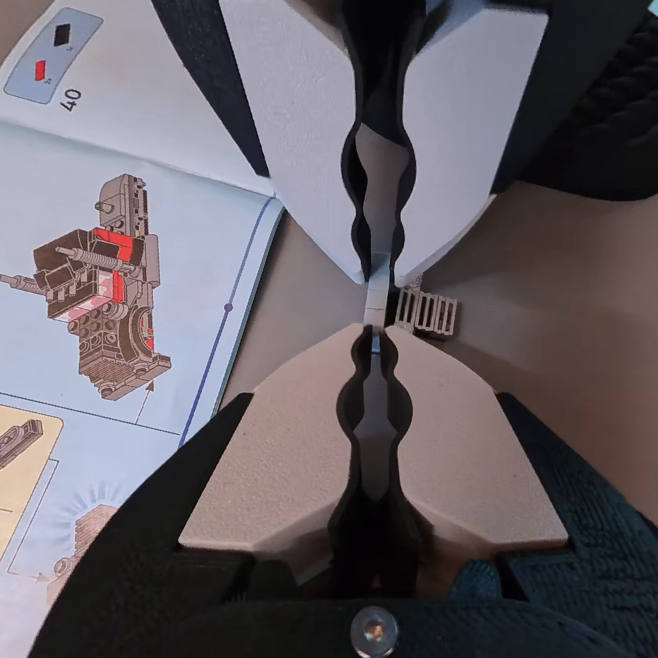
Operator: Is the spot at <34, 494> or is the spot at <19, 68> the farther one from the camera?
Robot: The farther one is the spot at <19, 68>.
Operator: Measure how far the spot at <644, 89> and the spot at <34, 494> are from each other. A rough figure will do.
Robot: Roughly 31 centimetres.
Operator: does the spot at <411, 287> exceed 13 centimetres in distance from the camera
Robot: yes
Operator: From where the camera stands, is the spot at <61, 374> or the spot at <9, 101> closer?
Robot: The spot at <61, 374>, by the look of it.
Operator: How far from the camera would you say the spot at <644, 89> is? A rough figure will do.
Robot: 19 centimetres or so.
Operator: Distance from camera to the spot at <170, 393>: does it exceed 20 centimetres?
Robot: no
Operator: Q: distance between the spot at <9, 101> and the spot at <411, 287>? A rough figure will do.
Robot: It's about 18 centimetres.
